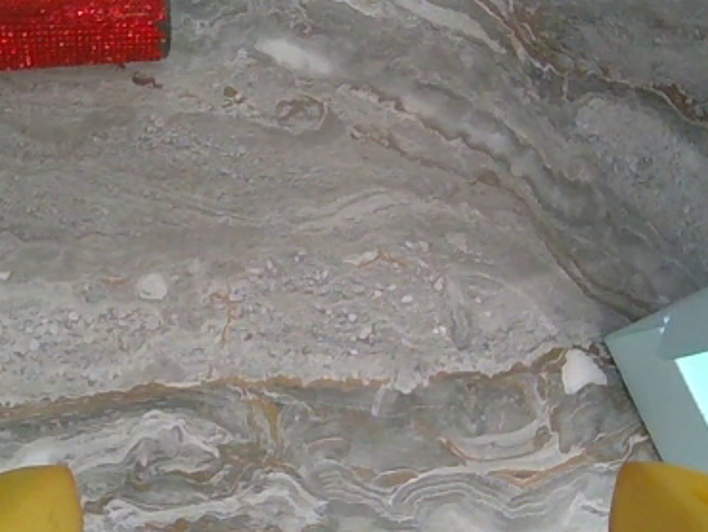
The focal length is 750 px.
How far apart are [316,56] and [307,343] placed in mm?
122

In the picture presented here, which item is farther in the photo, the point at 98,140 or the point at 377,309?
the point at 377,309

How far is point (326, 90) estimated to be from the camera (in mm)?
315

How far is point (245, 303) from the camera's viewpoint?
28.5cm

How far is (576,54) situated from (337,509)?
23.8 cm

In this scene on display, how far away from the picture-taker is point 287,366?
28.4cm

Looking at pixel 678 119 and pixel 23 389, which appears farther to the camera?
pixel 678 119

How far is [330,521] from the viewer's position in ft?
0.906

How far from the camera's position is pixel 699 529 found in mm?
74

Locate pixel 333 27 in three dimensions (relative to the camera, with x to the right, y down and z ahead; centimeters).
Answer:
(-0.9, -10.4, 32.3)

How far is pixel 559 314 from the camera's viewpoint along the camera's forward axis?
326 millimetres

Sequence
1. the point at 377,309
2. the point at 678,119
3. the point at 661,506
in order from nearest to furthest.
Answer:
the point at 661,506 < the point at 377,309 < the point at 678,119

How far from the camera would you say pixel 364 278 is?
302 millimetres

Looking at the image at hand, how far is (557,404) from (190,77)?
201 mm

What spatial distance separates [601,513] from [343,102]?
0.199m

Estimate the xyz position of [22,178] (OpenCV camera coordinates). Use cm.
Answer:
(-12.1, -3.2, 26.9)

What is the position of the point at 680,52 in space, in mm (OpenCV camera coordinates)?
(167, -110, 383)

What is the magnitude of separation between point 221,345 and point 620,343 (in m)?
0.166

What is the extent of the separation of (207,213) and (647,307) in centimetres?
19.9

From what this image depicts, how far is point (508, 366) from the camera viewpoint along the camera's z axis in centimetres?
31.3

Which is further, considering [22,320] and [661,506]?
[22,320]

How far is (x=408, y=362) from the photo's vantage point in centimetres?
29.9

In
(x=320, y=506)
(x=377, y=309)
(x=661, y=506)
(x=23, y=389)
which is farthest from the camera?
(x=377, y=309)
